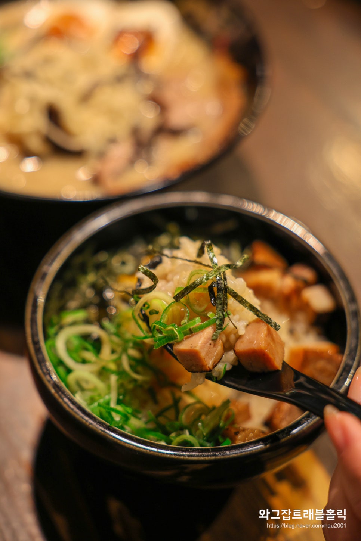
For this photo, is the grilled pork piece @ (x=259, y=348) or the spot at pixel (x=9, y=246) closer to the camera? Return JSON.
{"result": "grilled pork piece @ (x=259, y=348)"}
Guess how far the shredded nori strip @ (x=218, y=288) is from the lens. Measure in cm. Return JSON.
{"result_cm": 22.1}
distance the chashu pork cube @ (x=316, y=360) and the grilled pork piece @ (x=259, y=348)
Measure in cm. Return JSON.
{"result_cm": 4.6}
